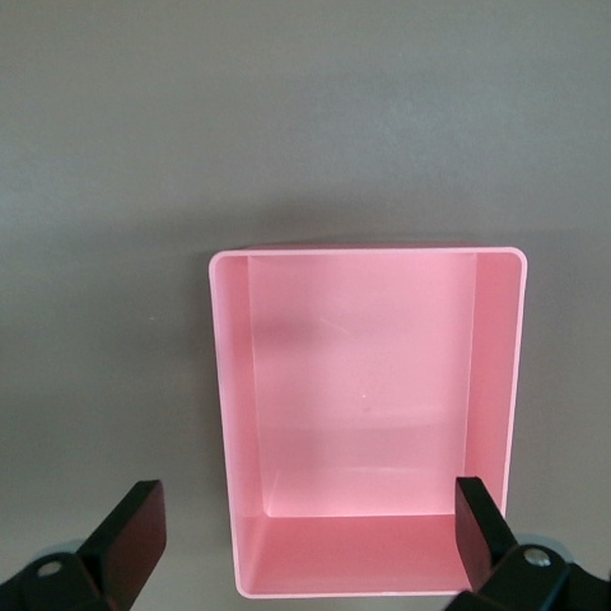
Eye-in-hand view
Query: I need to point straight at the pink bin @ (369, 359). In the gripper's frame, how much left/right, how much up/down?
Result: 0.041 meters to the right, then 0.031 meters down
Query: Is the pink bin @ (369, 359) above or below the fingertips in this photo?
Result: above
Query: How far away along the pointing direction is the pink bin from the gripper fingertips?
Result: approx. 0.331 meters
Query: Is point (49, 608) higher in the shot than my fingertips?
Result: no
